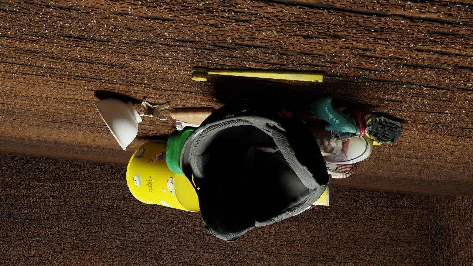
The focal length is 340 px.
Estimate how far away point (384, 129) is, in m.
0.655
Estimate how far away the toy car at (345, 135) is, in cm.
65.6
